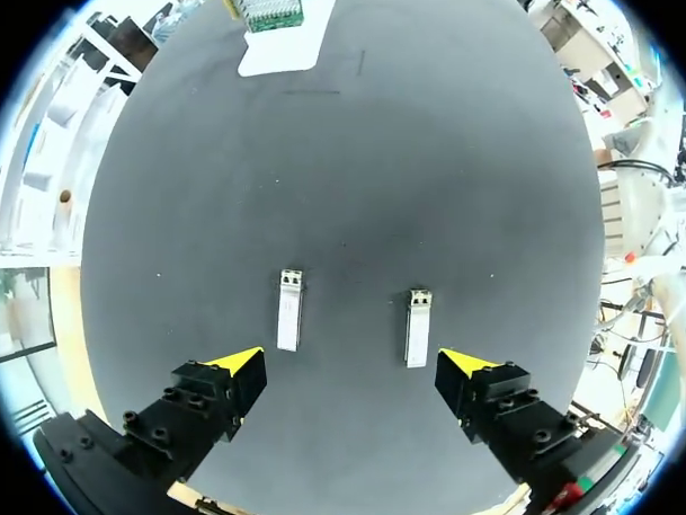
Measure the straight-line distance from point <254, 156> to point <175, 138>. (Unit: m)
Around 0.106 m.
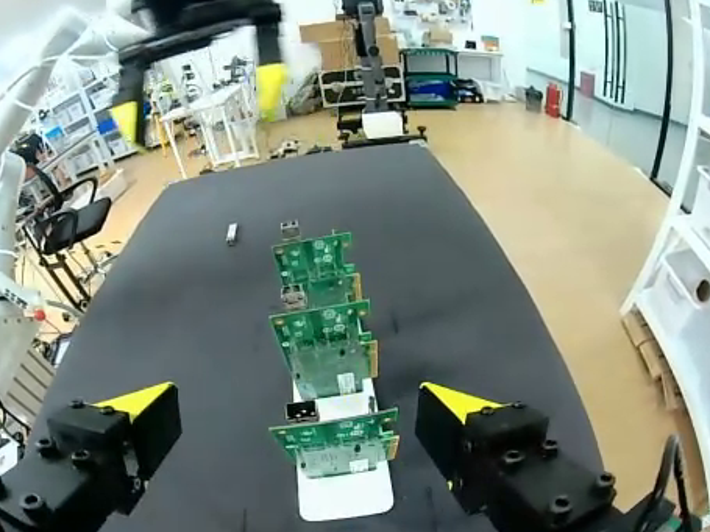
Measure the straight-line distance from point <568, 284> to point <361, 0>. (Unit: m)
Around 2.182 m.
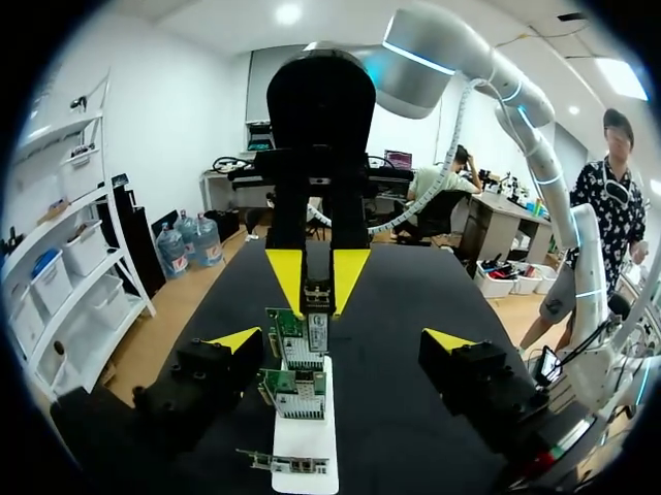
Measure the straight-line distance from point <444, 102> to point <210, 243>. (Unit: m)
Around 3.329 m.
